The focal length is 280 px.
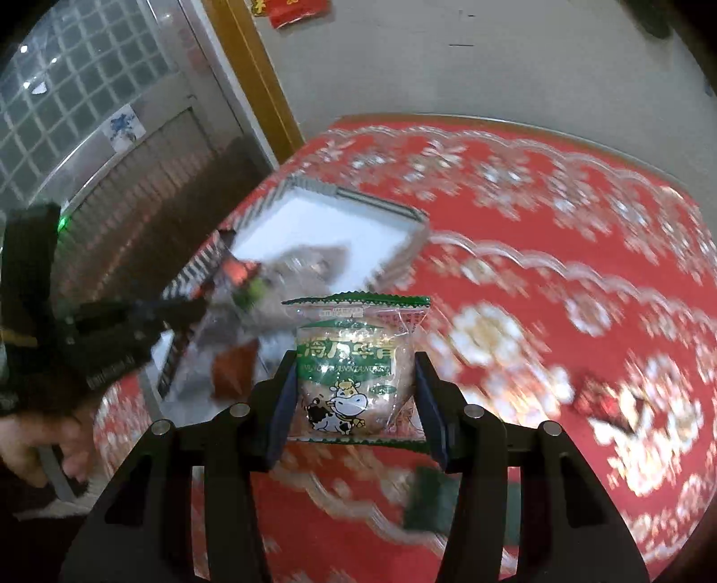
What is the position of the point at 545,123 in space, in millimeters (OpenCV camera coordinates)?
(360, -324, 358)

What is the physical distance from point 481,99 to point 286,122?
49.7 cm

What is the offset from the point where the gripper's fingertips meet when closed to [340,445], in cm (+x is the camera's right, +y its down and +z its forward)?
(-1.3, 7.8, 5.7)

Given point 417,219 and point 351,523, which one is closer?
point 351,523

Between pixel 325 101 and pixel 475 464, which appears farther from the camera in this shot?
pixel 325 101

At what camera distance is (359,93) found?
505 millimetres

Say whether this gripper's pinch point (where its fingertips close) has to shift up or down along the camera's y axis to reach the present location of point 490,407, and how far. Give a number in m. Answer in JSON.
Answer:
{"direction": "down", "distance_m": 0.046}

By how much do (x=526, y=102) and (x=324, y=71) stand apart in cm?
44.4

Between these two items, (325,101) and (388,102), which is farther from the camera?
(325,101)

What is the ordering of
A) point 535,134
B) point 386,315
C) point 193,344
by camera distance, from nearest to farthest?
point 386,315 < point 193,344 < point 535,134

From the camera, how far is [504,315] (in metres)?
0.21

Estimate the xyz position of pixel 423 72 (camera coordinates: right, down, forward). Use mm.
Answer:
(132, -437, 404)

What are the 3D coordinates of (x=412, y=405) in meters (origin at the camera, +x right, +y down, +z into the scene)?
(0.023, 0.046, 0.105)

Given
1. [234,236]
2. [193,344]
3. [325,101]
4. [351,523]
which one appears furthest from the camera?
[325,101]

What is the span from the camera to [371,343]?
4.20 inches

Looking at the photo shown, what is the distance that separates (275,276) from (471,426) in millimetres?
215

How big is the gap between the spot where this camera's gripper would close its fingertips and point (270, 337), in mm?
124

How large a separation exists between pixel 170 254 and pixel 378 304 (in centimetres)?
59.4

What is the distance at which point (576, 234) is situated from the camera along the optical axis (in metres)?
0.23

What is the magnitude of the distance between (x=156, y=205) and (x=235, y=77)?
1.173 feet

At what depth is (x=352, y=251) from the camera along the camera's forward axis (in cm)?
29.0

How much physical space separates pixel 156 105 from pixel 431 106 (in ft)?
1.91

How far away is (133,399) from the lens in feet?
0.84

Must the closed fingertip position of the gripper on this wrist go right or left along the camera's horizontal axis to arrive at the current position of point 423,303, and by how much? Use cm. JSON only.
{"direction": "right", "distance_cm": 2.8}

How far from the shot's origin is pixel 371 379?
101 millimetres

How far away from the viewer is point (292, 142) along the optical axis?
2.198ft

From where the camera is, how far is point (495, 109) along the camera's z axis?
39.7cm
